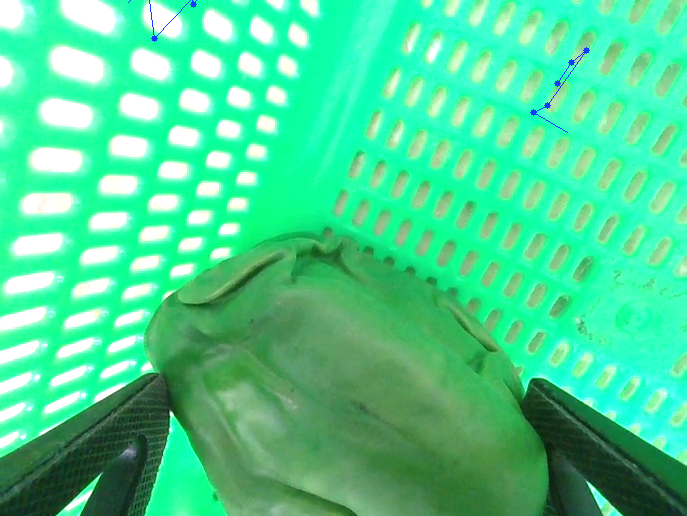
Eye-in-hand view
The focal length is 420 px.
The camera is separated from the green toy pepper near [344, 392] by 8.9 cm.
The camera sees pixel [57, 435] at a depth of 7.1 cm.
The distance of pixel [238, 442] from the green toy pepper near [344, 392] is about 2.6 cm.
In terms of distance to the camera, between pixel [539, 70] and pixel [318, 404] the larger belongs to pixel [539, 70].
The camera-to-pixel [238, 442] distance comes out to 9.3 cm.
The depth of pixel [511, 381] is 11.1 cm.
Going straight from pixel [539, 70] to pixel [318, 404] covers 11.1 cm.
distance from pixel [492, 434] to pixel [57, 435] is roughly 8.0 cm
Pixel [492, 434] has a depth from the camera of 8.4 cm.
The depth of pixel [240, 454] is 9.2 cm.
